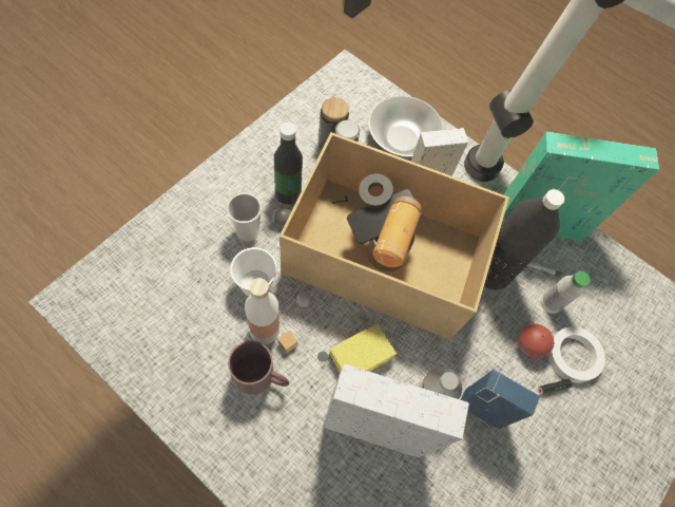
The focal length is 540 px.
Farther one, the bottle seen at [564, 292] or the spot at [382, 434]?
a) the spot at [382, 434]
b) the bottle seen at [564, 292]
Answer: b
Give me the range from the camera to the spot at [1, 388].
a) 36 inches
b) 72 inches
c) 18 inches
d) 9 inches
Answer: b
What distance is the spot at [179, 237] from the camera at?
a) 95 inches
b) 46 inches
Answer: b
whats closer to the camera the spot at [384, 117] or the sponge seen at [363, 350]
a) the sponge seen at [363, 350]
b) the spot at [384, 117]
Answer: a
